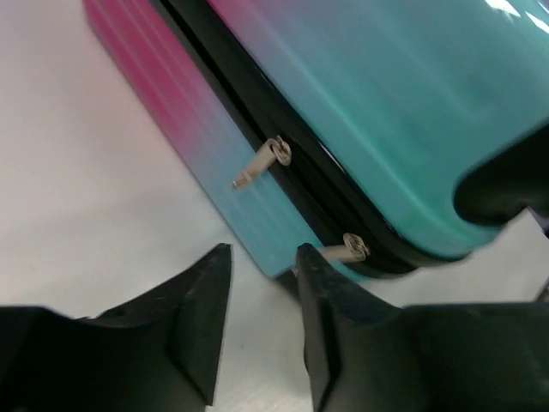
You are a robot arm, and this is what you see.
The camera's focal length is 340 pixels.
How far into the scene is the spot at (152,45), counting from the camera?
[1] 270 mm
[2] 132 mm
1
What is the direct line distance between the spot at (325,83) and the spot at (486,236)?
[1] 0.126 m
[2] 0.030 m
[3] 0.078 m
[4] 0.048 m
1
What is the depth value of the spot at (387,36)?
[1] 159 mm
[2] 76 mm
1
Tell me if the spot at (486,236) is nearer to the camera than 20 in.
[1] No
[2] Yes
2
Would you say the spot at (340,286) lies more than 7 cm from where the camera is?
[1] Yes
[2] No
1
